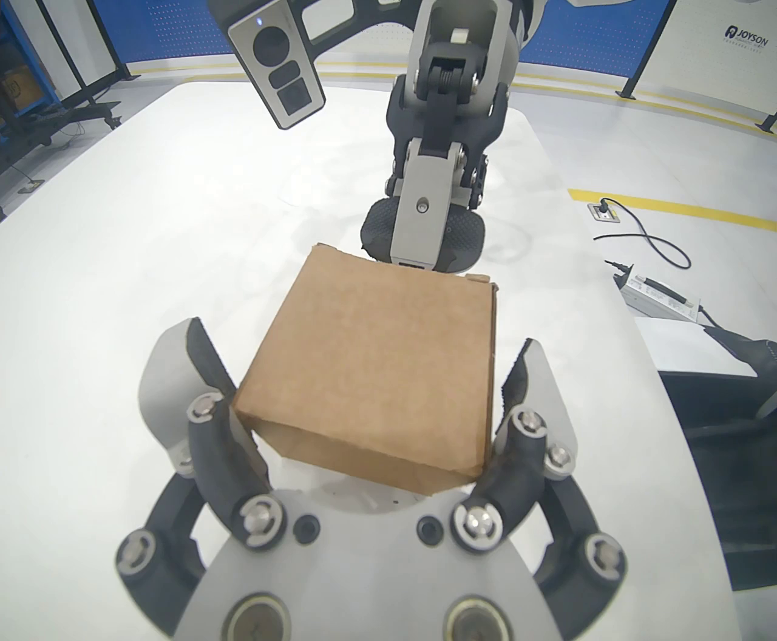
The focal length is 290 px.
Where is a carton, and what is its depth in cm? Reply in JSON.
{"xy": [377, 357], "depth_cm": 9.8}
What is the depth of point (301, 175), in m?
0.316
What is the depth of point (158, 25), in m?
2.125
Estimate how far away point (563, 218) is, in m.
0.295
